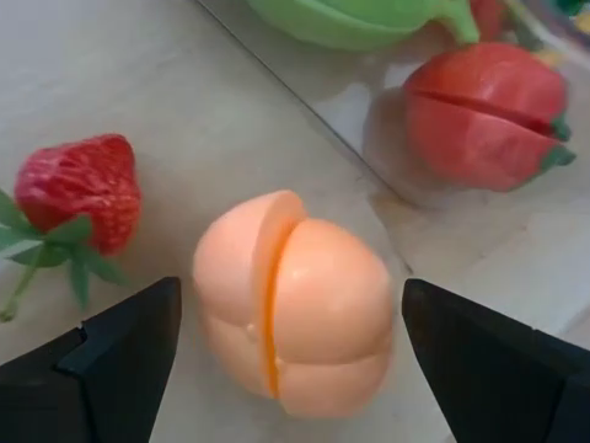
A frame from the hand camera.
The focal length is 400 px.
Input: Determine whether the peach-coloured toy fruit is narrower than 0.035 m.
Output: no
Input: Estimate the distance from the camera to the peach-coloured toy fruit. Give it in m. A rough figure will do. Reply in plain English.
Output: The camera is 0.09 m from the peach-coloured toy fruit.
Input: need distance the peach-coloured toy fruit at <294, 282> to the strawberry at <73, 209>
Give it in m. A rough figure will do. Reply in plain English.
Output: It comes to 0.05 m.
